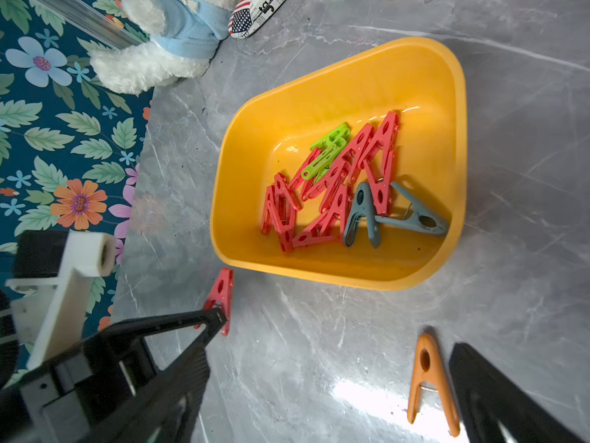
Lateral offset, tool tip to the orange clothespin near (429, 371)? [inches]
right 3.0 inches
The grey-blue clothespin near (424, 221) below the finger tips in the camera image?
no
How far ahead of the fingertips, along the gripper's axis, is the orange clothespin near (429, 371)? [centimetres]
5.0 centimetres
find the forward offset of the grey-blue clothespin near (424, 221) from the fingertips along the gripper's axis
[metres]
0.120 metres
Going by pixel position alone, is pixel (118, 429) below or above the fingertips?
below
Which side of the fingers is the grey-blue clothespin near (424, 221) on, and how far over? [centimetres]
right 8.3 centimetres
